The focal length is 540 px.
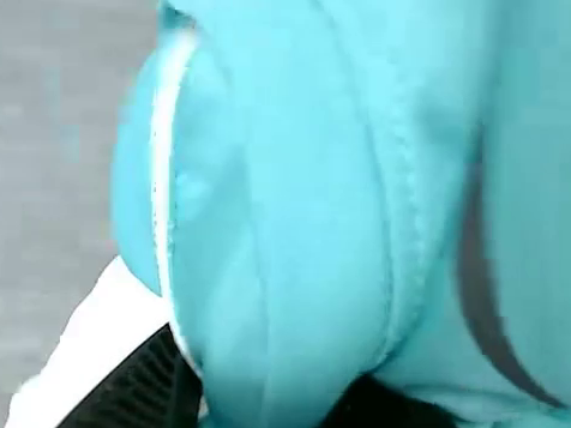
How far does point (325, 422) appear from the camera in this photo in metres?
0.09

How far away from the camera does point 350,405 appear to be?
9.3 centimetres

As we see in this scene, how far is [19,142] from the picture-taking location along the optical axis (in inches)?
6.23

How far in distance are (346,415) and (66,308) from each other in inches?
4.19

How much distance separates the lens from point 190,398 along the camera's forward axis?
99 mm

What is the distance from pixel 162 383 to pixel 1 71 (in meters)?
0.11

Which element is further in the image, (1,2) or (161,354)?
(1,2)

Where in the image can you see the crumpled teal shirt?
(386, 168)

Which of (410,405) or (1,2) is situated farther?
(1,2)

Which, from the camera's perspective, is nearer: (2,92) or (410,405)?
(410,405)

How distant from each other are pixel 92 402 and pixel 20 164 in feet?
0.30

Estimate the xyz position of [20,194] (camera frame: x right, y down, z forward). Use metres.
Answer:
(-0.077, -0.006, 0.158)

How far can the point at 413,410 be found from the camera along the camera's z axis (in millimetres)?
92

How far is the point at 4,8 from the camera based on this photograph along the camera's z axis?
0.16 meters

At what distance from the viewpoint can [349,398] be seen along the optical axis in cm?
9.5

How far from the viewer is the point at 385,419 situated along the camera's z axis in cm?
9.0

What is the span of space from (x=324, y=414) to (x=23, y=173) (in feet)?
0.38

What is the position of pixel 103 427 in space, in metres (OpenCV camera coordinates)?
(-0.030, 0.035, 0.088)
